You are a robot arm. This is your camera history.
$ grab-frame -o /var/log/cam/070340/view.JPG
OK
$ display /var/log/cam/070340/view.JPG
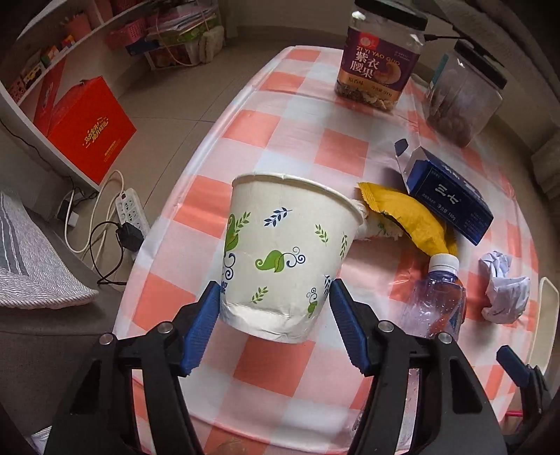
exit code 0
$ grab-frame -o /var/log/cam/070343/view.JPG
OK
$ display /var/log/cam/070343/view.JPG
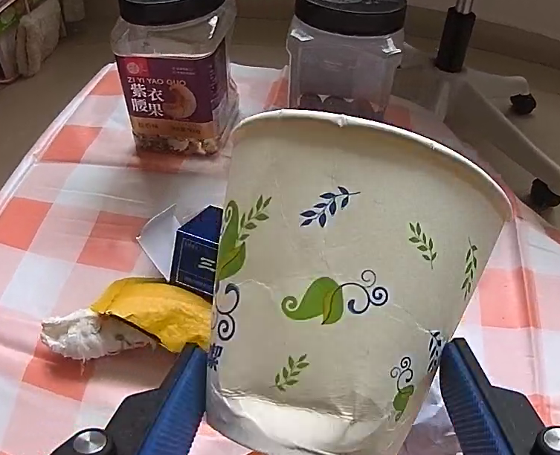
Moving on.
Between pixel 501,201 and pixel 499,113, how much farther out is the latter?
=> 62.2 cm
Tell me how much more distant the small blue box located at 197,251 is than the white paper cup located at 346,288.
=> 20.8 cm
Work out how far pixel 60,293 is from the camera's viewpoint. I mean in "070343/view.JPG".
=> 34.2 cm
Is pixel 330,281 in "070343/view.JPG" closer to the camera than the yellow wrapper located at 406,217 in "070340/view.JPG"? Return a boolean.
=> True
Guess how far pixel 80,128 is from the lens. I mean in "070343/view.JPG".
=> 47.9 cm
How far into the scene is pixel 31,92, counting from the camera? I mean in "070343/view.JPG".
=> 102.3 cm
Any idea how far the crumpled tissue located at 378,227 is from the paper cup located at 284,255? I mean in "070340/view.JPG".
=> 10.8 cm
